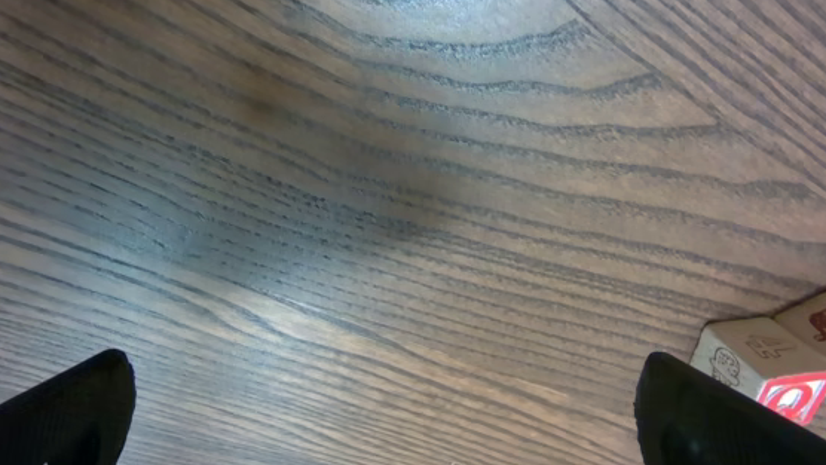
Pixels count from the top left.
Q: Along the gripper's forward direction, how far do the fingertips have left to the red-faced cube at (750, 354)? Give it in inches. Tell me briefly.
A: Around 2.7 inches to go.
Q: How far must the arm move sideways so the gripper is aligned with the red-faced cube at (750, 354)? Give it in inches. Tell me briefly.
A: Around 5.7 inches to the right.
